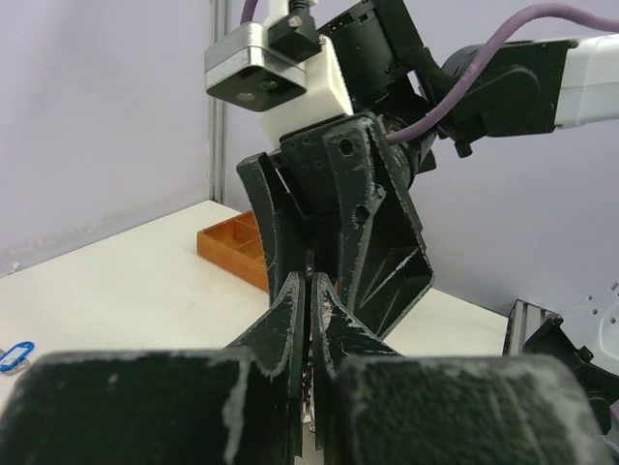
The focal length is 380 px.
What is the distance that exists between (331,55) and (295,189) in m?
0.076

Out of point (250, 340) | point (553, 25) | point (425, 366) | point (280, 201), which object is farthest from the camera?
point (553, 25)

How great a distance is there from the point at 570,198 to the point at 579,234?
66mm

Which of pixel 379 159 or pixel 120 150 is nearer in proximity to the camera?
pixel 379 159

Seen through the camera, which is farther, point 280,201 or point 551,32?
point 551,32

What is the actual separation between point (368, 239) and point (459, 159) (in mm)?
565

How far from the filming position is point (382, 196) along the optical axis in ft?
0.618

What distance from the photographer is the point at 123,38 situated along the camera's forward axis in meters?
0.651

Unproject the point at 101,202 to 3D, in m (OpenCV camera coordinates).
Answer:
(-0.409, -0.055, 0.715)

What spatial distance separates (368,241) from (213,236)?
0.576 metres

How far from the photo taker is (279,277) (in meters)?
0.211

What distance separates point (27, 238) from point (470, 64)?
2.301ft

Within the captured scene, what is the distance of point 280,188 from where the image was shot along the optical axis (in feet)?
0.725

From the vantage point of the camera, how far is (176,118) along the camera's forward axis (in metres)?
0.807

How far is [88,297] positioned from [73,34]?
1.341ft

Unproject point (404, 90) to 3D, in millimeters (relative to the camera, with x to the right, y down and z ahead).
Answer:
(64, -100, 268)

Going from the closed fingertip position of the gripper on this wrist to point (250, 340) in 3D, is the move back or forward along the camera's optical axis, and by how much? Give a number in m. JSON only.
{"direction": "back", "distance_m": 0.066}

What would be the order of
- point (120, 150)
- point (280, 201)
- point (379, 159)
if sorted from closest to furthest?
1. point (379, 159)
2. point (280, 201)
3. point (120, 150)

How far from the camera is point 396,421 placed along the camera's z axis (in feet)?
0.099

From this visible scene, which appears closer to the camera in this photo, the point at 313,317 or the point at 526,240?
the point at 313,317

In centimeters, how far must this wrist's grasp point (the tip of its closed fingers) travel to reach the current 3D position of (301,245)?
8.0

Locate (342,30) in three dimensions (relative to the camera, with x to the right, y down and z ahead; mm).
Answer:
(17, -123, 229)

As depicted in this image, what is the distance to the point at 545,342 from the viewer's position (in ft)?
1.293

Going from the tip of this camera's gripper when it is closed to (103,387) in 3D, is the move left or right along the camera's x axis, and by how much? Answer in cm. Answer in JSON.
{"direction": "left", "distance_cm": 1.6}

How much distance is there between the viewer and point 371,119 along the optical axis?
0.180m

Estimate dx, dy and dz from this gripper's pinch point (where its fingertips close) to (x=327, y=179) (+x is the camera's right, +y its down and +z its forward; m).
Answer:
(0.009, -0.048, 0.062)

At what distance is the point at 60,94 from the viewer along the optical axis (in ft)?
1.948
